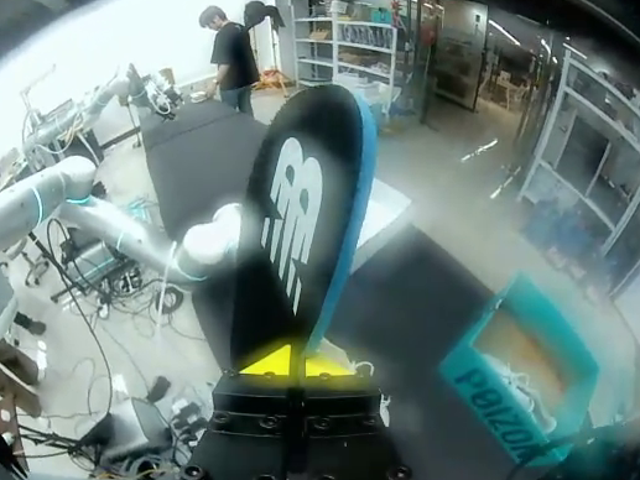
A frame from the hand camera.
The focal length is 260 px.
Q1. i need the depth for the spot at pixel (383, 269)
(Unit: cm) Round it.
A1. I'd estimate 70 cm.

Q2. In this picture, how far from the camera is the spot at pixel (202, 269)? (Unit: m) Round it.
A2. The camera is 0.55 m from the spot at pixel (202, 269).

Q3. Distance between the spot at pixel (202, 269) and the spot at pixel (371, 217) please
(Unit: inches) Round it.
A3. approx 18 in

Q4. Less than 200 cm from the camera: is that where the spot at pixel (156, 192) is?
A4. yep

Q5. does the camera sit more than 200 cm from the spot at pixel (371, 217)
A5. nope

